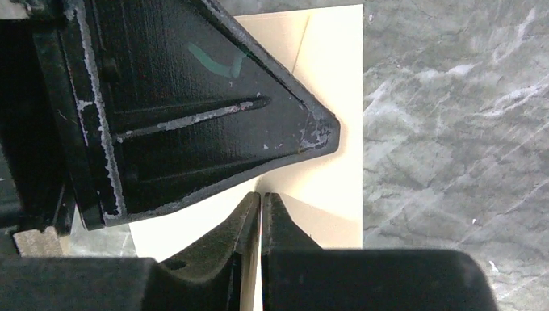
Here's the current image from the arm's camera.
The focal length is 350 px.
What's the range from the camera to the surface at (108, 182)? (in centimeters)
8
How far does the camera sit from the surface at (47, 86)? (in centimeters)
7
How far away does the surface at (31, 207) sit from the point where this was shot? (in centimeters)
7
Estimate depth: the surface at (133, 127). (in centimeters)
9
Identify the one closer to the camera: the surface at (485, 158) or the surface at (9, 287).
surface at (9, 287)
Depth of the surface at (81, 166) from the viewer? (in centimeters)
8
